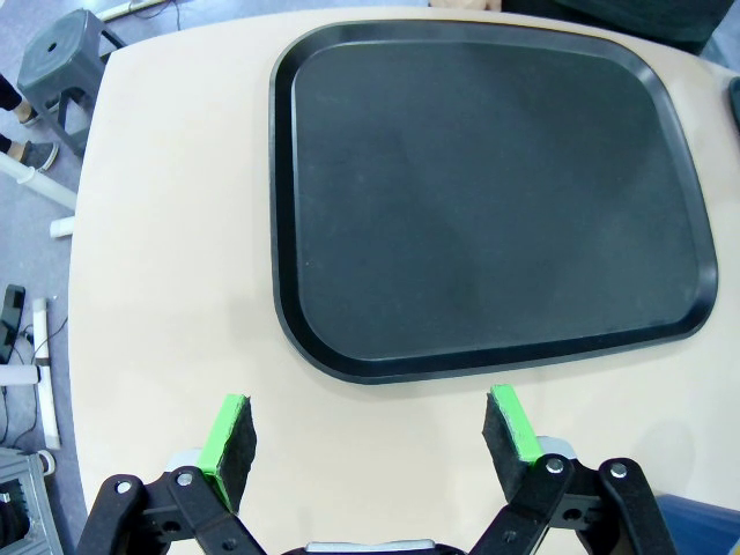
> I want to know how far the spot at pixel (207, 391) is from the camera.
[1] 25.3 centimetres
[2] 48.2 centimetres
[1] 25.3 centimetres
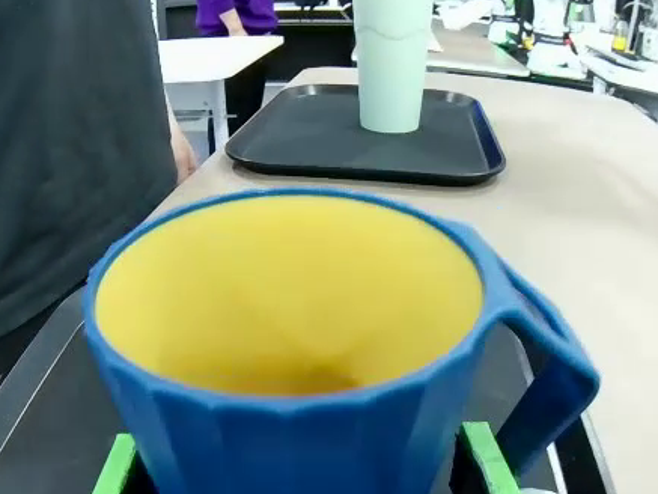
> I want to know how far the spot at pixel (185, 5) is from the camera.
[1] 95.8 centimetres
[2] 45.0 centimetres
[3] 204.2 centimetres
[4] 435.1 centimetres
[4] 435.1 centimetres
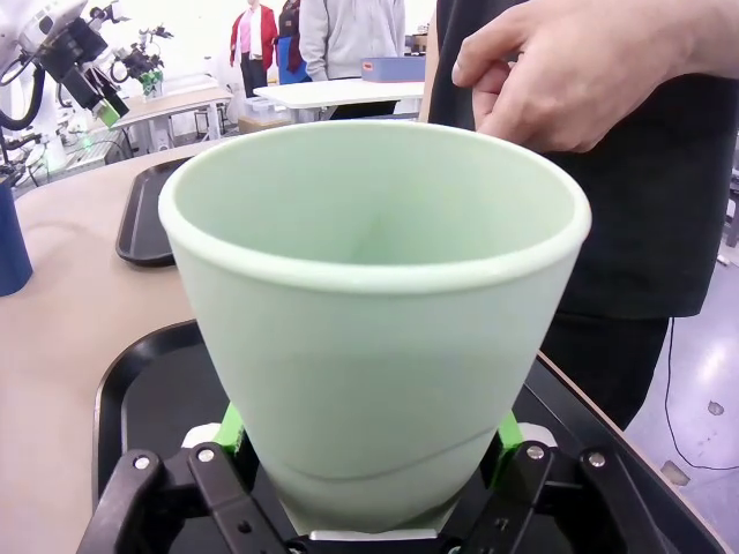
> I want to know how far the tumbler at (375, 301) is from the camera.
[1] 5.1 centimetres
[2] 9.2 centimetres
[1] 5.1 centimetres
